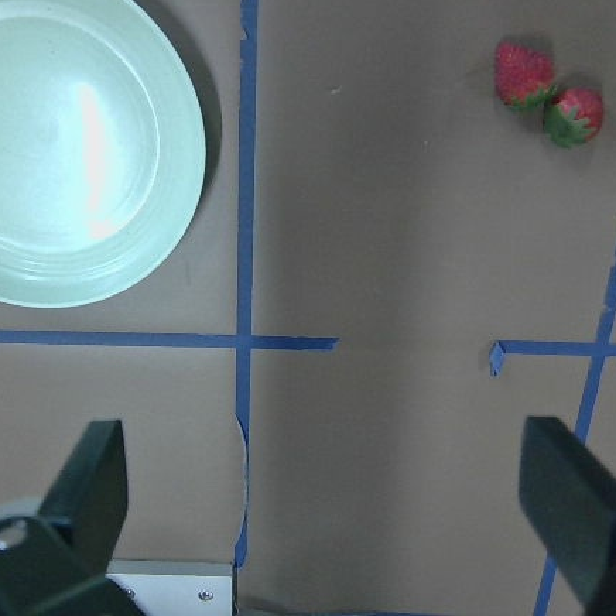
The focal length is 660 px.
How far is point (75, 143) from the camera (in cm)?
39.1
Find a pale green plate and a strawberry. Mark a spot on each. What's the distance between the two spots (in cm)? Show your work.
Pale green plate: at (28, 127), depth: about 38.8 cm
Strawberry: at (524, 71), depth: about 35.6 cm
Difference in the image plane: about 28.0 cm
Depth difference = 38.8 - 35.6 = 3.2 cm
Distance = sqrt(difference in the image plane^2 + depth difference^2) = sqrt(28.0^2 + 3.2^2) = 28.2 cm
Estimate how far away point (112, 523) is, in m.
0.13
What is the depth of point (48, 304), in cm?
40.5
